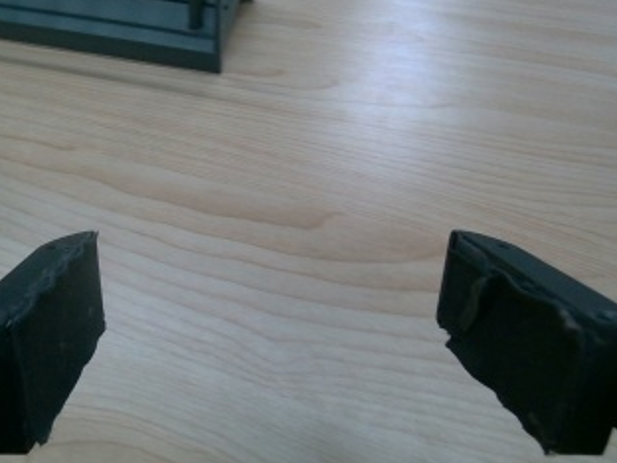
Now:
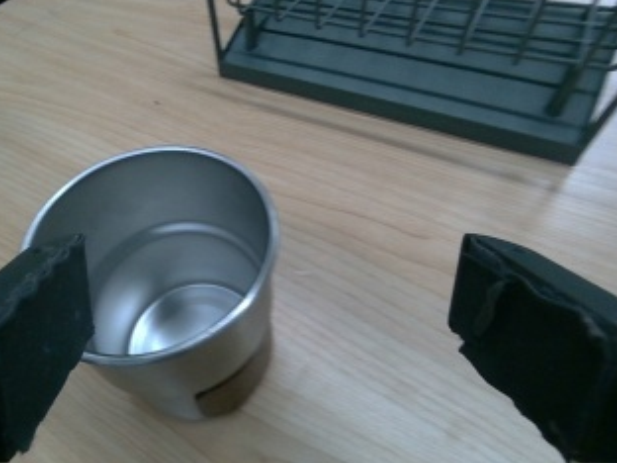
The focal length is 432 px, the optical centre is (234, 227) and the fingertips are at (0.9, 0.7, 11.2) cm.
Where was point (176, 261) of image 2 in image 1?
out of view
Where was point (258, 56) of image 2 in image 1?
out of view
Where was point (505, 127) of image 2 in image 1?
[158, 43]
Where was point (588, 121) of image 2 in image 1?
[218, 31]
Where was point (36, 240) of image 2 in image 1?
out of view
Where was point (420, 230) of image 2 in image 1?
[68, 143]
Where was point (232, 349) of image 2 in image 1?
out of view
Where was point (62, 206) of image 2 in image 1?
out of view
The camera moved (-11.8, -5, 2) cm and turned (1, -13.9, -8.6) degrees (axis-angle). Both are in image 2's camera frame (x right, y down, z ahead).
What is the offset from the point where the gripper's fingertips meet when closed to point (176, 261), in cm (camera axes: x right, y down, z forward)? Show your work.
Same point in image 1: out of view, so can't triangulate
Estimated depth ≈ 19.4 cm
Right of the camera = (x - centre x) * depth / focal length = (176 - 234) * 19.4 / 432 = -2.6 cm
Down from the camera = (y - centre y) * depth / focal length = (261 - 227) * 19.4 / 432 = 1.5 cm
Offset = (right, down, depth) - fingertips = (-2.6, 1.5, 19.4) - (0.9, 0.7, 11.2) = (-3.5, 0.8, 8.2) cm
Between the fingers? no
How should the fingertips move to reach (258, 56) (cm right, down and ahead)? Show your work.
Same point in image 1: out of view, so can't triangulate
Estimated depth ≈ 30.2 cm
Right of the camera = (x - centre x) * depth / focal length = (258 - 234) * 30.2 / 432 = 1.7 cm
Down from the camera = (y - centre y) * depth / focal length = (56 - 227) * 30.2 / 432 = -12.0 cm
Offset = (right, down, depth) - fingertips = (1.7, -12.0, 30.2) - (0.9, 0.7, 11.2) = (0.8, -12.7, 19.0) cm
Between the fingers? no
